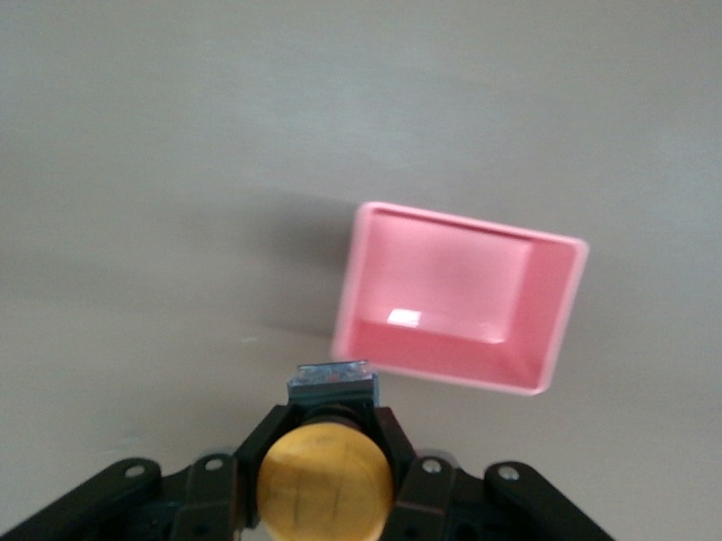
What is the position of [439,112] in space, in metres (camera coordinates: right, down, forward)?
(0.056, -0.118, 0.322)

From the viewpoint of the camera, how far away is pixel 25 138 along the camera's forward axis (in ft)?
1.069

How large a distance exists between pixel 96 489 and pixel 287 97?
11.09 inches

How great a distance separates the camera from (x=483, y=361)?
12.78 inches

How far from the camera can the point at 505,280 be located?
0.347 m

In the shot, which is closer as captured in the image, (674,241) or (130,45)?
(130,45)

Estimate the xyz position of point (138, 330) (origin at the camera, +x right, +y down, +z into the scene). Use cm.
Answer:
(-18.6, 4.8, 35.8)

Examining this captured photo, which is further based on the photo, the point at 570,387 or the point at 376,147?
the point at 570,387

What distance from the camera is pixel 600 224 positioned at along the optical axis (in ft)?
1.112

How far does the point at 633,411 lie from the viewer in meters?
0.373

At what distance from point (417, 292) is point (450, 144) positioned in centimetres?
11.6

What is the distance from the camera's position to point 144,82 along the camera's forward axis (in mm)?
317

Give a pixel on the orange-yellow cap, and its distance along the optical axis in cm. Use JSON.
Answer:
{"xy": [325, 478], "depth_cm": 11.6}

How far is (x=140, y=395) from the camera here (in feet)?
1.215

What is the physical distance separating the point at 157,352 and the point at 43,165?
0.169 metres

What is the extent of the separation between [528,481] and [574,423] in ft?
1.043

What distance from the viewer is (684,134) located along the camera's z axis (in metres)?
0.324

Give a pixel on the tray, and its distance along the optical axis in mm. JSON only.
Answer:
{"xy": [542, 337], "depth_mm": 301}
